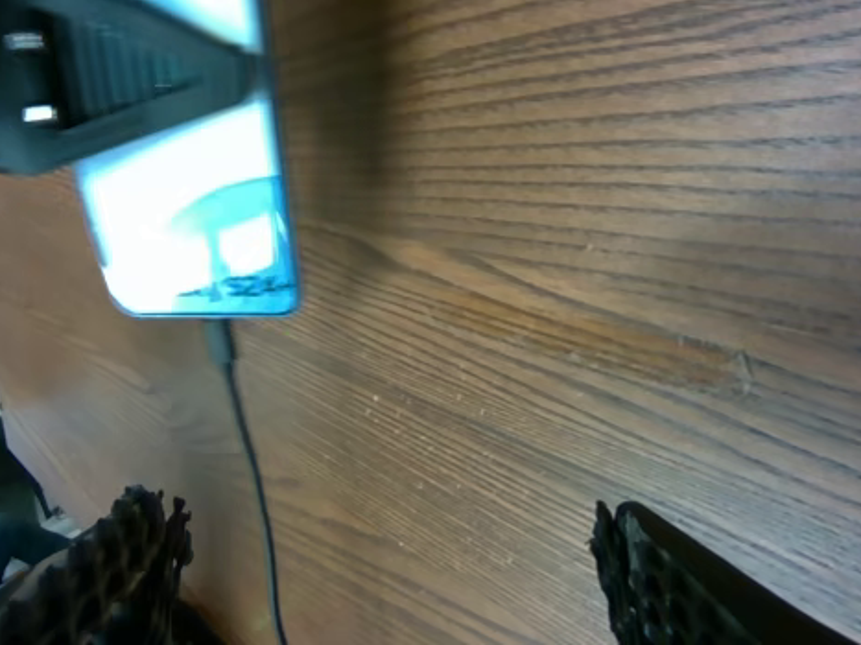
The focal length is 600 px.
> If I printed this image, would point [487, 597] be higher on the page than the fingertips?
no
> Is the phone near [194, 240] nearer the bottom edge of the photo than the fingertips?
no
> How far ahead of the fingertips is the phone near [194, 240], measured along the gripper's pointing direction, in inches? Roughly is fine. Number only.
5
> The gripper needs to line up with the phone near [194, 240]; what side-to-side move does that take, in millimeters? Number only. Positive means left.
75
